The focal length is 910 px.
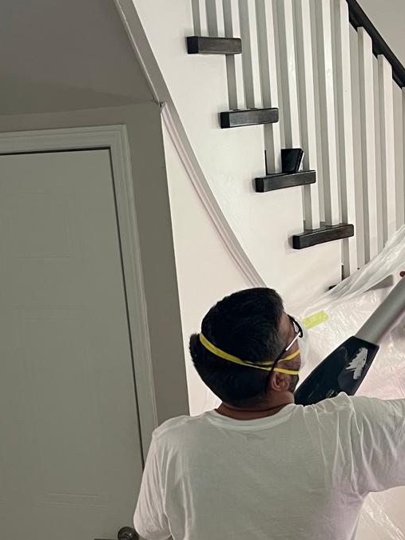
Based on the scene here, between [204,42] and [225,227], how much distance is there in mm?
461

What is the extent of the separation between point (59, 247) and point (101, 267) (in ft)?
0.43

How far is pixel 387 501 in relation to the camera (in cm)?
281

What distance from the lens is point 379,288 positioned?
9.05ft

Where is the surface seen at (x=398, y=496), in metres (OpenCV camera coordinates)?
(0.63, 0.72, 2.82)

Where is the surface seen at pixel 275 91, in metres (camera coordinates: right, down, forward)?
(0.21, -0.50, 2.64)

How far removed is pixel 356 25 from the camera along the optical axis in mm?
2918

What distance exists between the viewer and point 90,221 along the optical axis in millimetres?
2339

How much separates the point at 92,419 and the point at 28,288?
15.4 inches

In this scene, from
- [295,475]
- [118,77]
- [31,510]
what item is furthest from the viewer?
[31,510]

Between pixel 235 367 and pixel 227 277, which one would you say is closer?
pixel 235 367

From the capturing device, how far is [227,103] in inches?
95.4

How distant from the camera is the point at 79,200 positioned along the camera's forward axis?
233cm

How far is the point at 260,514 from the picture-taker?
1.58 meters

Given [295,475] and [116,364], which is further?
[116,364]

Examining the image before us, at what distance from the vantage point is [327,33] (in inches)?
111

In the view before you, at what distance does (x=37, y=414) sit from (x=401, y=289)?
3.87ft

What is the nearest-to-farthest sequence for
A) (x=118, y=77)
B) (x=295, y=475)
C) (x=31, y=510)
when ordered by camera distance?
(x=295, y=475)
(x=118, y=77)
(x=31, y=510)

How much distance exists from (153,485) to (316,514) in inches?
13.1

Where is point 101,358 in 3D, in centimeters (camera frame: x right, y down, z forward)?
(-27, 24, 240)

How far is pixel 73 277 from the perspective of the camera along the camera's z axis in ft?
7.85

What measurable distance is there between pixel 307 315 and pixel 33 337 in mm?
804

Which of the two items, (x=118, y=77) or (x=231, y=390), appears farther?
(x=118, y=77)
